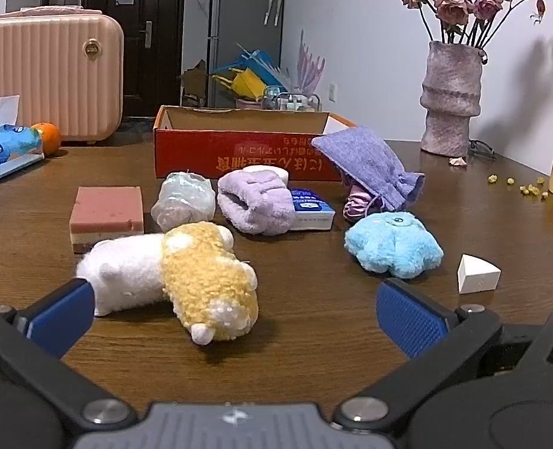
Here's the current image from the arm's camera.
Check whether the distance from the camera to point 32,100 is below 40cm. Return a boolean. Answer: False
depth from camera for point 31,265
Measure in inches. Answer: 14.0in
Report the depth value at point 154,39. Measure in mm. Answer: 4610mm
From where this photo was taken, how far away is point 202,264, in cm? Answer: 29.3cm
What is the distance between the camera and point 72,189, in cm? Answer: 54.3cm
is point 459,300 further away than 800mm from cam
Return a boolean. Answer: False
